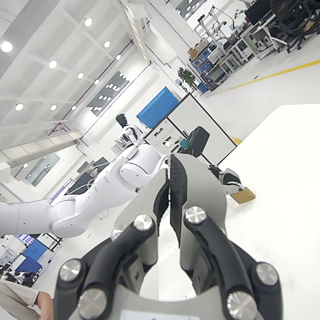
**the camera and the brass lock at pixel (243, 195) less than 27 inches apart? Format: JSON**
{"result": true}

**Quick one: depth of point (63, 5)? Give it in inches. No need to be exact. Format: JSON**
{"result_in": 135}

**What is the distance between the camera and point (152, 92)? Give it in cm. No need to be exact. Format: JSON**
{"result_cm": 570}

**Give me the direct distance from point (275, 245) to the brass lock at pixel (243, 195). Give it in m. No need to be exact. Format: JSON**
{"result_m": 0.14}

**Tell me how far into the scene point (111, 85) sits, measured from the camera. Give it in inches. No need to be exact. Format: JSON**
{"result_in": 225}

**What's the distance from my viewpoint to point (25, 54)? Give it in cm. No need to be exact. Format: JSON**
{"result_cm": 356}

